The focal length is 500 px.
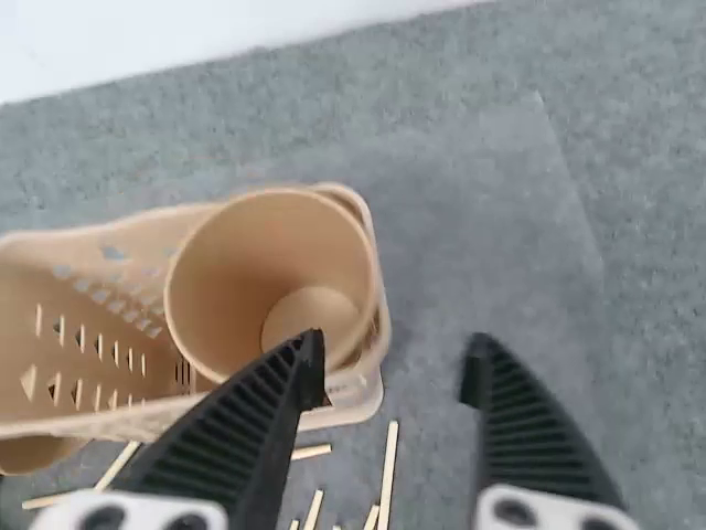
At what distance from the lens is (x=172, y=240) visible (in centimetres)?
21.7

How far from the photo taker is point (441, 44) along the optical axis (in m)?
0.41

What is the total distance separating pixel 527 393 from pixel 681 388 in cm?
26.5

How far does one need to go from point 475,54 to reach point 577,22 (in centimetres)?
8.7

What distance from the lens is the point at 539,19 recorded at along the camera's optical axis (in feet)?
1.34

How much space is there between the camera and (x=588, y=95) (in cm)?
38.1

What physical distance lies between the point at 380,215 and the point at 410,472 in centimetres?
17.2

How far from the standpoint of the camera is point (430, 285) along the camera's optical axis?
0.34 meters

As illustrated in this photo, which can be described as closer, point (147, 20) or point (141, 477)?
point (141, 477)

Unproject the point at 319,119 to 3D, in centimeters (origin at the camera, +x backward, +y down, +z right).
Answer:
(-39.1, -11.5, -3.5)

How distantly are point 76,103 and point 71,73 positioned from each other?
25 millimetres

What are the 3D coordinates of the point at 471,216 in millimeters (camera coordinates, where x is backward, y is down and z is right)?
(-355, -35, 77)

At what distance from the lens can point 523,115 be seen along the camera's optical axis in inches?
14.95

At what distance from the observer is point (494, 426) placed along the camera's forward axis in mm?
95

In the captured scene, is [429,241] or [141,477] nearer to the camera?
[141,477]

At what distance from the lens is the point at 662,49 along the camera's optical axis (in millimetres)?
389

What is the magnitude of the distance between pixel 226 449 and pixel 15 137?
16.97 inches

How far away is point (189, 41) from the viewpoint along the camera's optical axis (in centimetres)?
39.3

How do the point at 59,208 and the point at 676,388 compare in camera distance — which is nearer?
the point at 676,388

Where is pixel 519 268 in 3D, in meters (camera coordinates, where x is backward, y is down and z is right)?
(-0.340, 0.002, 0.106)

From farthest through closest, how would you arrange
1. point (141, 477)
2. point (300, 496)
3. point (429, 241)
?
point (429, 241)
point (300, 496)
point (141, 477)

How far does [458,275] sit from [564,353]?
83mm

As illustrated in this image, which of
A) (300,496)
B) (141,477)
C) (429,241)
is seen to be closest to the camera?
(141,477)
